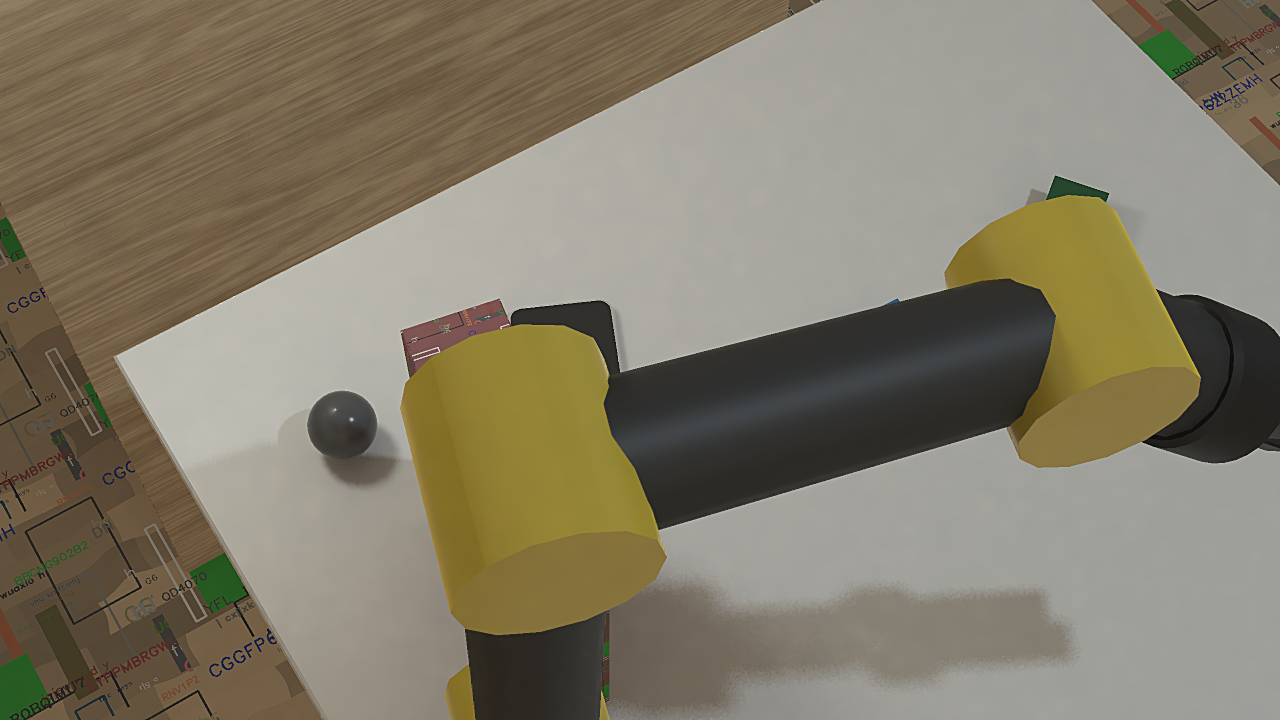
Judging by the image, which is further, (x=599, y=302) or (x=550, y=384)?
(x=599, y=302)

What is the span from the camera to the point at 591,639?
737 mm

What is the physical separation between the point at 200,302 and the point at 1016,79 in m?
0.781

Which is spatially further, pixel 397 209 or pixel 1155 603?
pixel 397 209

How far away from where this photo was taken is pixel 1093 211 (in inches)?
29.04

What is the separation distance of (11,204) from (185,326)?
29.2 centimetres

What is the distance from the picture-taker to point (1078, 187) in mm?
1263

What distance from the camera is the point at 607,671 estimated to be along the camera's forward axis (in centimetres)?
104.3

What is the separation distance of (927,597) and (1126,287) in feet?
1.467

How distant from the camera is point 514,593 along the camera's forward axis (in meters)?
0.625

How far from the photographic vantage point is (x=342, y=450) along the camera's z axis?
114.1 centimetres

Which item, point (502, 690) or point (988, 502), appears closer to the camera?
point (502, 690)

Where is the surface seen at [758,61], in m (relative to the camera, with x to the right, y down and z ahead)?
(0.090, -0.227, 1.346)

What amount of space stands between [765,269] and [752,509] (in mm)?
188

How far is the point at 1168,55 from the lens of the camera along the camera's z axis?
2.450 meters

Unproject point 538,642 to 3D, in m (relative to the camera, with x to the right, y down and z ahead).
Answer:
(-0.040, 0.113, 0.707)

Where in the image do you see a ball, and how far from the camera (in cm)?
(342, 425), 113.4 cm

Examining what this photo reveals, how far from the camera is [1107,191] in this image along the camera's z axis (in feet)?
4.232
